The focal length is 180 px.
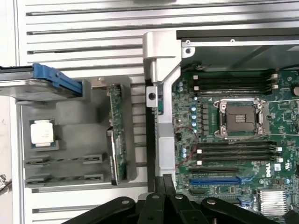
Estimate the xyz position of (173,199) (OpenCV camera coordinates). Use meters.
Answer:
(0.014, 0.049, 0.105)

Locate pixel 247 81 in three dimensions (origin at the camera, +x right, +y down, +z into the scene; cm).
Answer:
(19.1, -6.3, 35.3)

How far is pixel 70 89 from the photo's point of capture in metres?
0.289

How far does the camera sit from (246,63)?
0.310 m

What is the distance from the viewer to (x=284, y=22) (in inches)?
14.72

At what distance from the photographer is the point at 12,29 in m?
0.375

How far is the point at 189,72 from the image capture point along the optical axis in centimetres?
35.5

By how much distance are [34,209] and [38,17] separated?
392 mm

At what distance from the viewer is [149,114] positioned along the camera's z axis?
0.357 metres

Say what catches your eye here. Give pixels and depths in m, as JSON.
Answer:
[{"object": "open PC case", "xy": [161, 140], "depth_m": 0.199}, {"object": "CPU chip", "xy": [42, 133], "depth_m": 0.346}, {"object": "grey tray", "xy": [70, 112], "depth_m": 0.322}, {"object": "hard drive", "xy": [28, 89], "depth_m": 0.239}, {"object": "motherboard", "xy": [280, 112], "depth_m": 0.353}]

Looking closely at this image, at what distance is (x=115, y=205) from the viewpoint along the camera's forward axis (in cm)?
9.7

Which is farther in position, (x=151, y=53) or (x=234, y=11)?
(x=234, y=11)

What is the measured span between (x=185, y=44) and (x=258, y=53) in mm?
120

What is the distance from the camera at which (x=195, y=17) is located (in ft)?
1.247

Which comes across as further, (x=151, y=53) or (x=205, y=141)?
(x=205, y=141)

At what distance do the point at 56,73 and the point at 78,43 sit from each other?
0.560ft

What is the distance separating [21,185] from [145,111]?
29.0 centimetres

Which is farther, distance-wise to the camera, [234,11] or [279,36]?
[234,11]
